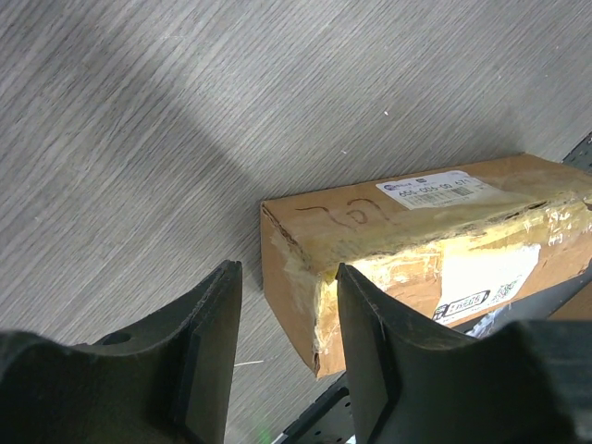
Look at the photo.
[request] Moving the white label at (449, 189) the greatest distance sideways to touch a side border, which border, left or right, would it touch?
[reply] left
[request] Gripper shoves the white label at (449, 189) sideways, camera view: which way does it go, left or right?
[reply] right
